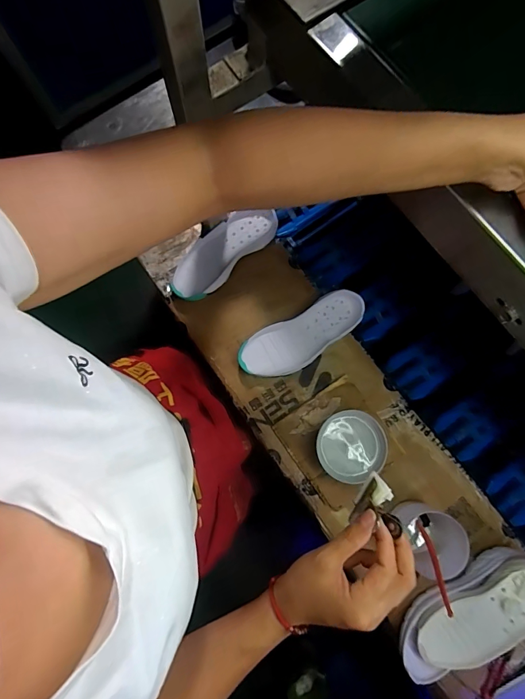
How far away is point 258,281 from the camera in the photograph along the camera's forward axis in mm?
727

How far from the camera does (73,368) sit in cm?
22.2

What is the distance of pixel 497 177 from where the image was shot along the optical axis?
0.278m

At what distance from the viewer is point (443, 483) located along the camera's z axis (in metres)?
0.655

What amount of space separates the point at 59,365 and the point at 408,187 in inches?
11.01

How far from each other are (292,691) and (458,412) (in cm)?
85.2

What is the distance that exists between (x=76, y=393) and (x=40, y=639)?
11.9 cm

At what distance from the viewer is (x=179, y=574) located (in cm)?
25.9

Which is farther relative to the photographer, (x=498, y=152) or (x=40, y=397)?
(x=498, y=152)

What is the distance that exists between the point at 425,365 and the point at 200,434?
482 mm

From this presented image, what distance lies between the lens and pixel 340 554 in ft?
1.042

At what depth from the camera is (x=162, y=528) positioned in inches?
10.29

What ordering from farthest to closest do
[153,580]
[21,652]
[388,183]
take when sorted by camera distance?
[388,183] → [153,580] → [21,652]

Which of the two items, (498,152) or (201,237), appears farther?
(201,237)

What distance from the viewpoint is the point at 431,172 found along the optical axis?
281 mm

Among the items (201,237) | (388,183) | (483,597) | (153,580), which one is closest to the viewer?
(153,580)

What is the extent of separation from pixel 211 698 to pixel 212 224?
2.225ft

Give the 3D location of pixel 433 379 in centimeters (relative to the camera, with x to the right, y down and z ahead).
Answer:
(33.6, 5.8, 73.8)

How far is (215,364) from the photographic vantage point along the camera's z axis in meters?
0.687

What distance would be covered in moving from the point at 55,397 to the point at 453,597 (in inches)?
26.05

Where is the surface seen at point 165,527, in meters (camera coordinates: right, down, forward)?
(-0.068, 0.125, 0.263)

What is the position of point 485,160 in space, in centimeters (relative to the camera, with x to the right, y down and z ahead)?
(15.8, -13.5, 26.7)

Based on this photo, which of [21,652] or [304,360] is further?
[304,360]
